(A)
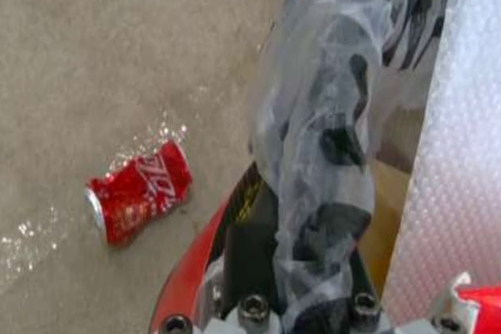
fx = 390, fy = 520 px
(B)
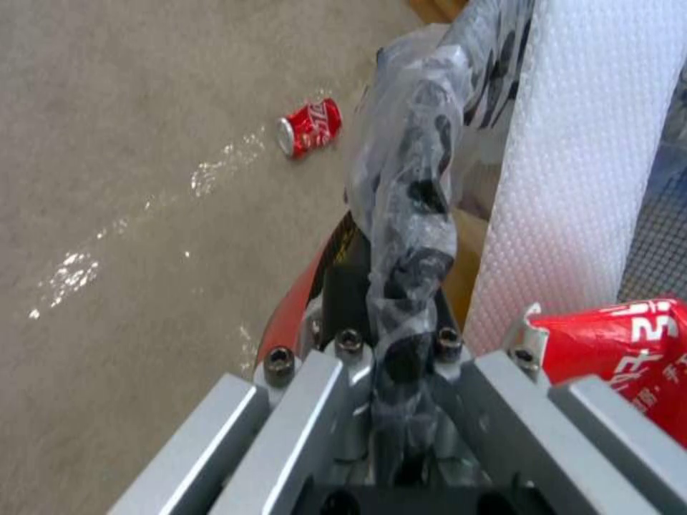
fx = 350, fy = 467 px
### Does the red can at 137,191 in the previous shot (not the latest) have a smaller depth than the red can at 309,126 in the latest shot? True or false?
True.

